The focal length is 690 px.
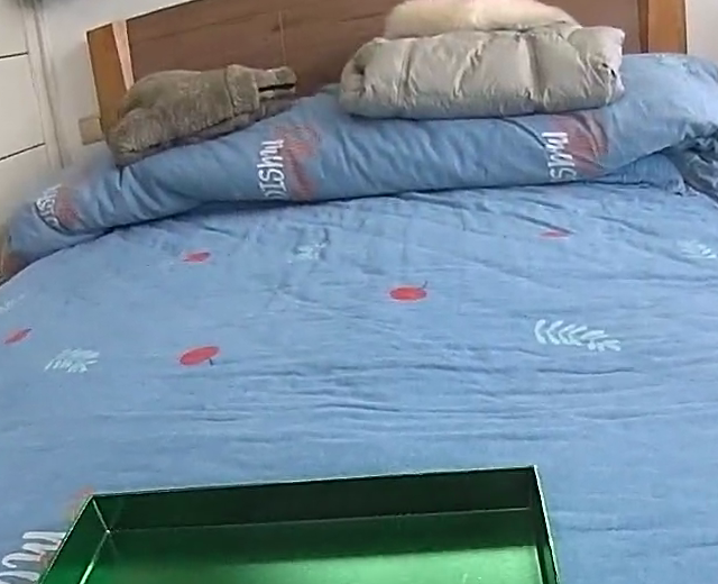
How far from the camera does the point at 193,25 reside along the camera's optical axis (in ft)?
5.822

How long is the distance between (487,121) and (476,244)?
41.2 centimetres

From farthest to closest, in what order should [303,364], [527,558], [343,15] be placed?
[343,15] → [303,364] → [527,558]

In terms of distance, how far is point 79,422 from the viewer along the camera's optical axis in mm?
622

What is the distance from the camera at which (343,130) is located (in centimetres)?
134.3

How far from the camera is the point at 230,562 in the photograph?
396 mm

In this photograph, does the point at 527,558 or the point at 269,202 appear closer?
the point at 527,558

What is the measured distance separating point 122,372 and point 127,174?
817mm

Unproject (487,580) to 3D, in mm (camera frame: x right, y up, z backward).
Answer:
(71, -157, -352)

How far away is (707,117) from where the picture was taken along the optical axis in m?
1.210

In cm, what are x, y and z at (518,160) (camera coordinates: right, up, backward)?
(29.1, 25.7, -127.0)

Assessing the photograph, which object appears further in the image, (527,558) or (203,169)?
(203,169)

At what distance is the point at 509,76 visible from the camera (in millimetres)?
1250

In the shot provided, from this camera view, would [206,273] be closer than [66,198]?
Yes

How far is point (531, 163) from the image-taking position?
1.267m

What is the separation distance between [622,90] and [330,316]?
831mm

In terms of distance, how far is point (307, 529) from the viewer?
1.356ft

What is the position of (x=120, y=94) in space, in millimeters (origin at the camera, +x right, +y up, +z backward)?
(-672, 594, -1856)

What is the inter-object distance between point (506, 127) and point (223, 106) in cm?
56.8

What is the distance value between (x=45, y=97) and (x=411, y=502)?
1.991m

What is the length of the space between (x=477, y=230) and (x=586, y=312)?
35.2 cm

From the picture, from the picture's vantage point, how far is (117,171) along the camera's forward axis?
1.435 m

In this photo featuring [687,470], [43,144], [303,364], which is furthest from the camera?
[43,144]
